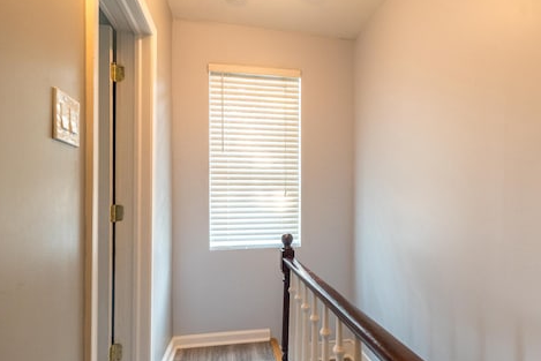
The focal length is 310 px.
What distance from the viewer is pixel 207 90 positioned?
2.70 m

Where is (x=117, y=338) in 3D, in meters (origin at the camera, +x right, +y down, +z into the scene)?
(-0.83, 0.87, 1.76)

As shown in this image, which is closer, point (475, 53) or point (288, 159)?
point (475, 53)

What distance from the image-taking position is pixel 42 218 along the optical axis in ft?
2.71

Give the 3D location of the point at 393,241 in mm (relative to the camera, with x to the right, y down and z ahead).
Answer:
(863, 427, 2074)

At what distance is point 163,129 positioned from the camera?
2270 millimetres

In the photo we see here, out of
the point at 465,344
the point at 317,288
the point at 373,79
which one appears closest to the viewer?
the point at 317,288

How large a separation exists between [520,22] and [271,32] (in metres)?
1.96

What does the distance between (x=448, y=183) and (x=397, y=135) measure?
2.03 feet

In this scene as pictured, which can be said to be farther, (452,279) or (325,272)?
(325,272)

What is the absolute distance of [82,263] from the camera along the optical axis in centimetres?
103

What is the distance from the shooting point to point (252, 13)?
101 inches

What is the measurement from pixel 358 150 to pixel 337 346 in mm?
1994

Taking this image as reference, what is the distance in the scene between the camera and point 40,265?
0.82 metres

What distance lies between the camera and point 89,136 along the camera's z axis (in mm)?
1082

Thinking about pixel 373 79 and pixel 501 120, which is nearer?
pixel 501 120

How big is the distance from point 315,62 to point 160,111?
1408 millimetres

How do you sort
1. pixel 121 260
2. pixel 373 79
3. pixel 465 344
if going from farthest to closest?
pixel 373 79 > pixel 121 260 > pixel 465 344

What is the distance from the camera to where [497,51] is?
129cm

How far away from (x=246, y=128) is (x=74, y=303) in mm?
1988

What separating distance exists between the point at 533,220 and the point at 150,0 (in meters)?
2.21

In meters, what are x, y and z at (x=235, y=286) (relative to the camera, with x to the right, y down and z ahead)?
(-0.28, 0.90, 2.62)

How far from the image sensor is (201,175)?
2.65 m
